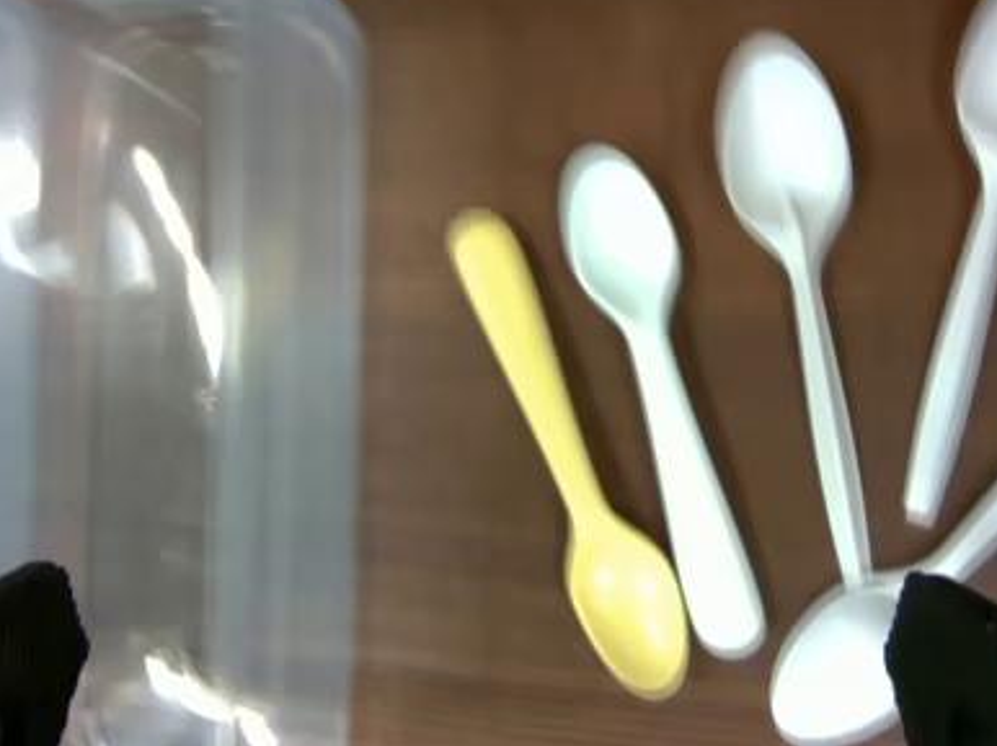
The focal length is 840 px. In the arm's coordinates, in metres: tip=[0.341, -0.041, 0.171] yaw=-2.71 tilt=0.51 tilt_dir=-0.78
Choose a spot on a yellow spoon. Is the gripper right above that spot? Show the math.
Yellow spoon: at (566, 460)
Spot straight below the gripper: (595, 433)
Offset right in the image ≈ -0.008 m
Offset up in the image ≈ -0.008 m
Image right, in the arm's axes = (cos(yaw), sin(yaw)) = (cos(-2.71), sin(-2.71)) = (-0.908, -0.418)
Image up, in the arm's axes = (-sin(yaw), cos(yaw)) = (0.418, -0.908)
Move = offset right × image right + offset up × image up = -0.008 × (-0.908, -0.418) + (-0.008) × (0.418, -0.908) = (0.004, 0.011) m
Goal = tip + move = (0.341, -0.041) + (0.004, 0.011) = (0.345, -0.030) m
Length of the move = √(0.004² + 0.011²) = 0.012 m
Lined up (within 0.02 m)? 0.012 < 0.02, so yes
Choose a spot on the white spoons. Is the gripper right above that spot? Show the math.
White spoons: at (659, 398)
Spot straight below the gripper: (595, 433)
Offset right in the image ≈ 0.021 m
Offset up in the image ≈ 0.011 m
Image right, in the arm's axes = (cos(yaw), sin(yaw)) = (cos(-2.71), sin(-2.71)) = (-0.908, -0.418)
Image up, in the arm's axes = (-sin(yaw), cos(yaw)) = (0.418, -0.908)
Move = offset right × image right + offset up × image up = 0.021 × (-0.908, -0.418) + 0.011 × (0.418, -0.908) = (-0.014, -0.019) m
Goal = tip + move = (0.341, -0.041) + (-0.014, -0.019) = (0.327, -0.060) m
Length of the move = √((-0.014)² + (-0.019)²) = 0.024 m
Lined up (within 0.02 m)? 0.024 ≥ 0.02, so no
